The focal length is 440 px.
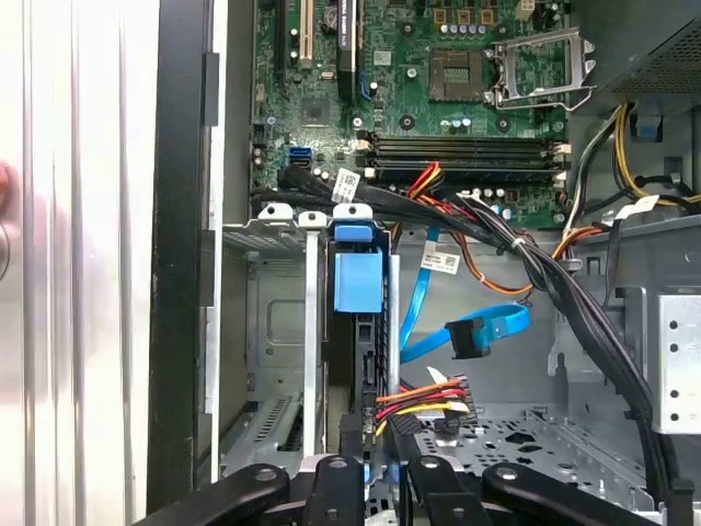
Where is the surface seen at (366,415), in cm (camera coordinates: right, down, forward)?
(0.8, 6.4, 18.7)

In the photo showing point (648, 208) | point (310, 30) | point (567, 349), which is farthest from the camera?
point (310, 30)

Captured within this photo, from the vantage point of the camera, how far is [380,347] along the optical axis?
0.668 ft

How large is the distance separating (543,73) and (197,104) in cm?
28.2

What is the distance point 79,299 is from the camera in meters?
0.351

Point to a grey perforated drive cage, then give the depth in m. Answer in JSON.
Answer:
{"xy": [268, 330], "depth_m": 0.345}

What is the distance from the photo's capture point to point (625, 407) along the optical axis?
0.898 ft

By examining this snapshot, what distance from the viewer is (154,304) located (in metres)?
0.175

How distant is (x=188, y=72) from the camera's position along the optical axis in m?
0.179

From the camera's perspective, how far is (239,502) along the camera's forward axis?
92mm

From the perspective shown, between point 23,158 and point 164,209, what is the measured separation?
0.883 ft

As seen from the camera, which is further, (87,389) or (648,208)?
(87,389)

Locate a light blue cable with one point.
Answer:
(470,330)

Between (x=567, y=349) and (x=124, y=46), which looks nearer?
(x=567, y=349)

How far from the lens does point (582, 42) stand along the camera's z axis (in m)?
0.314

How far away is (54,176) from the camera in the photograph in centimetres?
35.3

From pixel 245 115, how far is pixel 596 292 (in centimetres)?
27.5

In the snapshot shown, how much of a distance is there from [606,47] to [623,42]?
1.9 cm

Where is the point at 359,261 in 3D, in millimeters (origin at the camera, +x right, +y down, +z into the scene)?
(5, -3, 193)
